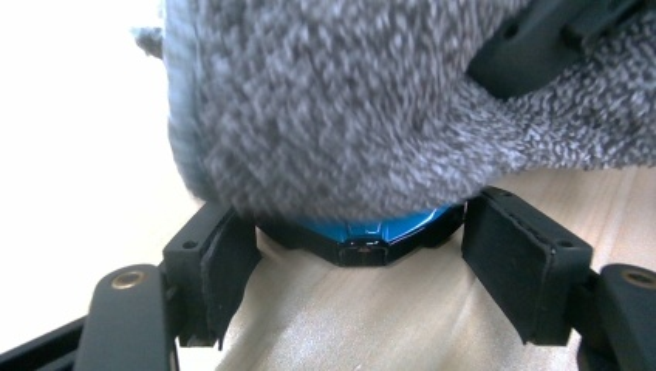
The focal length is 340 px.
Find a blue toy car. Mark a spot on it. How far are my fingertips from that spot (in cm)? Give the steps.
Where the fingertips would meet: at (356, 208), depth ≈ 11.4 cm
Blue toy car: at (370, 243), depth ≈ 8.7 cm
Forward = object depth - fingertip depth = 8.7 - 11.4 = -2.7 cm
Right of the fingertips ≈ 0.1 cm
Down from the fingertips ≈ 0.7 cm
Distance = √(forward² + right² + down²) = √((-2.7)² + 0.1² + 0.7²) = 2.8 cm
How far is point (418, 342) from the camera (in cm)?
9.4
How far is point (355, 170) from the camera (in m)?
0.066
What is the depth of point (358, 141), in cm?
6.3
